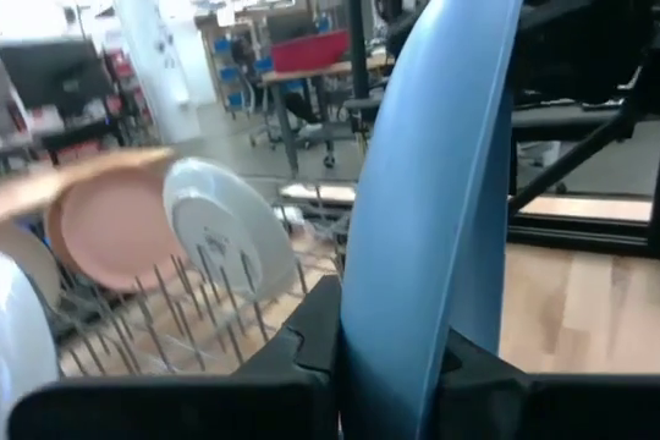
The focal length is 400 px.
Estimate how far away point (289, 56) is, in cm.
284.4
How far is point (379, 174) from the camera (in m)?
0.07
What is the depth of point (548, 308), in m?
0.47
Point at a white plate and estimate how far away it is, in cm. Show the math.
Pixel: (224, 221)
Edges: (183, 159), (271, 296)
Span in the image = sqrt((271 - 183)**2 + (296 - 159)**2) = 163 px
True span ~ 19.0 cm
Distance from the camera = focal length * true span / span in the image = 400 * 19.0 / 163 = 46.6 cm
